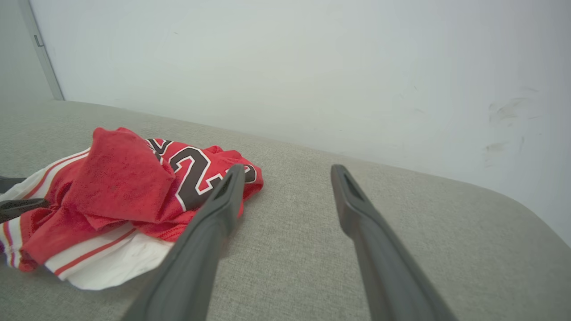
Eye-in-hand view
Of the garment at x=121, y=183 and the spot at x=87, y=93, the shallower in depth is the garment at x=121, y=183.
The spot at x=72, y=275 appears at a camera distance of 14.8 cm.
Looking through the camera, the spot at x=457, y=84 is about 48.1 cm away.
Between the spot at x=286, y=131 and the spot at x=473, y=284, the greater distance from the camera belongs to the spot at x=286, y=131.
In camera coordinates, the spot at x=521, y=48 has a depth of 42.4 cm.
